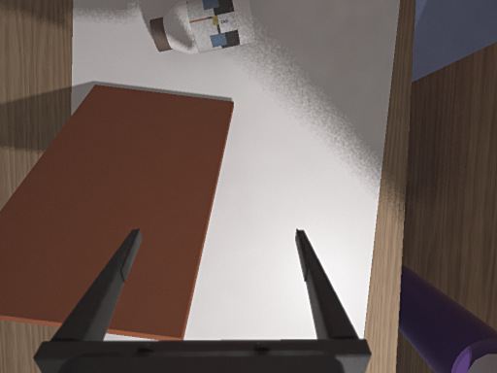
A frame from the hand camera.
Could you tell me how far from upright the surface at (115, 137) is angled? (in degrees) 44°
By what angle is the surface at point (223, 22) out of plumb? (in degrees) 64°
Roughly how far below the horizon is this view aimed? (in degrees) 85°
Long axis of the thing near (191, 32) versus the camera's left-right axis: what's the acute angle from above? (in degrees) 11°
